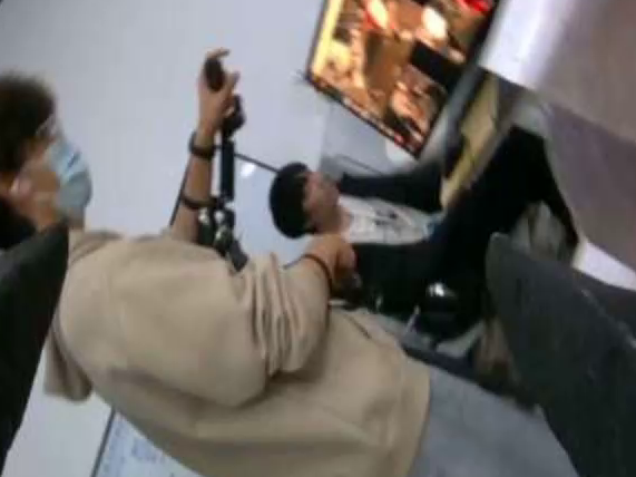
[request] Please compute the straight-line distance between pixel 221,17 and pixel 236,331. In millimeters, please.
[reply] ~3058 mm
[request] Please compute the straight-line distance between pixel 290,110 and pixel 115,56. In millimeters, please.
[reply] ~1162 mm
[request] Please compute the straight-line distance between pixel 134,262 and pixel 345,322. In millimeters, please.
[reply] ~383 mm
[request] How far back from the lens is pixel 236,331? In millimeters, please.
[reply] ~850 mm
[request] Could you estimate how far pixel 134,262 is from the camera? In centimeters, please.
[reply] ~87.0 cm
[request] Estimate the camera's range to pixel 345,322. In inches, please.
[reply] ~39.1 in
